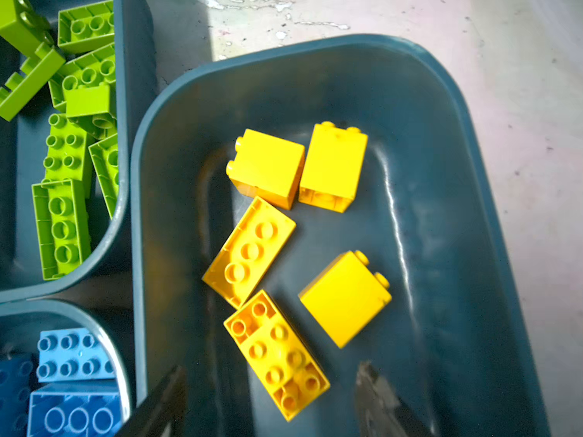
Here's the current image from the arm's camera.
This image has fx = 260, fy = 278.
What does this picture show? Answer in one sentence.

It shows toy building bricks sorted by colour into dark bins, with yellow, lime green and blue bricks in separate bins.

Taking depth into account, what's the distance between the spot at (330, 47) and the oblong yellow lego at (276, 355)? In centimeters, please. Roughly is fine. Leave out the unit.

16

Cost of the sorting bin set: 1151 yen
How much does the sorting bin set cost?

1151 yen

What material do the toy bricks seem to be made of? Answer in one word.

Plastic

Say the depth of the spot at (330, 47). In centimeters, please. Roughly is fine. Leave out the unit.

14

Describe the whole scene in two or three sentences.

A dark blue-grey bin holding five yellow toy bricks sits on a pale, marked surface. To its left are two more bins, one with lime green bricks and one with blue bricks. Dark, blurry gripper tips show at the bottom edge of the photo.

